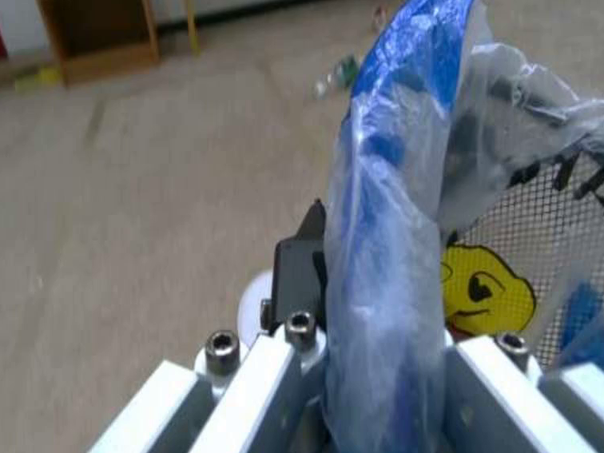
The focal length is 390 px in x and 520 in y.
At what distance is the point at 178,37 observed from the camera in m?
2.029

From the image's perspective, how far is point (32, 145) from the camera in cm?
123.8

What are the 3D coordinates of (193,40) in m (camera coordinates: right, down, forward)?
(-0.493, -0.638, 1.780)

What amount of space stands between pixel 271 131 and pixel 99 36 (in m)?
1.173

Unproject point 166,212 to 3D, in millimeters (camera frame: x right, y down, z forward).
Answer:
(-305, -24, 879)

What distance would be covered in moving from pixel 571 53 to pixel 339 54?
0.785m

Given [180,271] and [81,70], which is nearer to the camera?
[180,271]

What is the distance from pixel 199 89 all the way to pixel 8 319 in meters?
0.909

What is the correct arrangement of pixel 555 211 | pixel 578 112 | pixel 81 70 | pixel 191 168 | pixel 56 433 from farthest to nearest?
pixel 81 70, pixel 191 168, pixel 56 433, pixel 555 211, pixel 578 112

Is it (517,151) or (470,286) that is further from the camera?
(470,286)

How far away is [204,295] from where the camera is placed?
672 millimetres

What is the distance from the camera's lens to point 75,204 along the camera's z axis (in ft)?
3.109

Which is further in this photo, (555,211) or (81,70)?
(81,70)

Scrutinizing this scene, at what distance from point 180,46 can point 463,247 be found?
6.374ft

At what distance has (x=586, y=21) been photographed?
1479 mm

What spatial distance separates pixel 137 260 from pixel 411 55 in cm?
75.3

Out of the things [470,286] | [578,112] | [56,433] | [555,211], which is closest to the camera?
[578,112]

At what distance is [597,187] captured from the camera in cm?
17.3

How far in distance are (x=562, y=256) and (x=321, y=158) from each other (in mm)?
796

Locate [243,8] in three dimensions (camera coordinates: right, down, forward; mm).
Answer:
(-328, -919, 2191)

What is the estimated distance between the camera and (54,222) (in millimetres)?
900

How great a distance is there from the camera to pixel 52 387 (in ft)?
1.872

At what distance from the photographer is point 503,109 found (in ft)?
0.522
